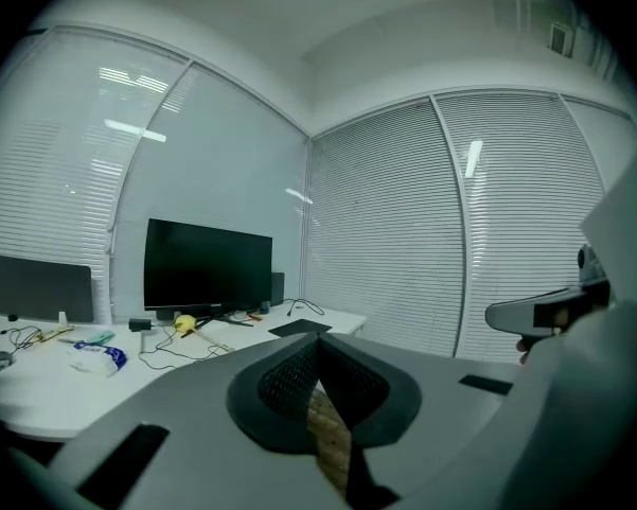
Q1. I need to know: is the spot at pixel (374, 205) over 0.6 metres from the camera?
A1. Yes

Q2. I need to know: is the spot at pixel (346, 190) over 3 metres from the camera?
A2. No

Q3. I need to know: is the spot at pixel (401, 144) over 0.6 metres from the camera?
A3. Yes

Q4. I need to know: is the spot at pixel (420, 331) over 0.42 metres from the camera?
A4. Yes

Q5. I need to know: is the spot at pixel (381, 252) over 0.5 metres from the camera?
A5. Yes

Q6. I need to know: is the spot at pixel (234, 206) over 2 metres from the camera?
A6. No

